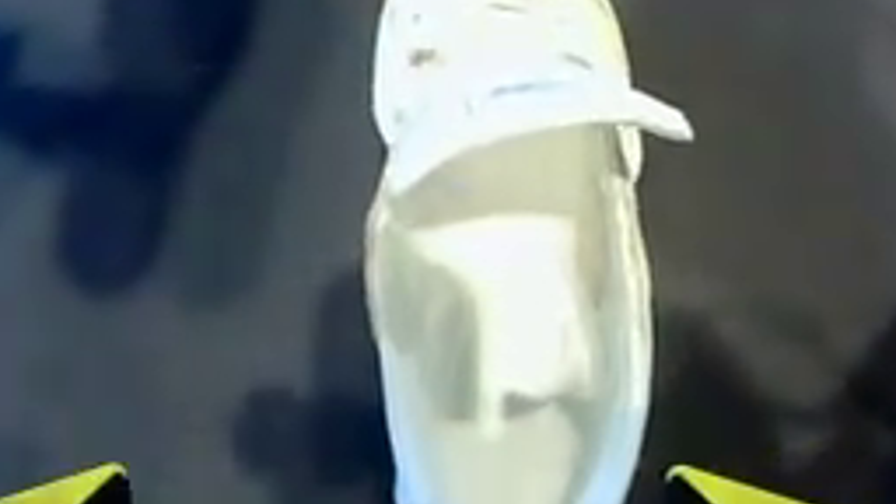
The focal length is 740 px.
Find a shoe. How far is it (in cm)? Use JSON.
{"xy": [516, 120], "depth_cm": 16.3}
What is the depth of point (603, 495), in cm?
21.2
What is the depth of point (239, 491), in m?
0.31
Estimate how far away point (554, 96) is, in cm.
16.4
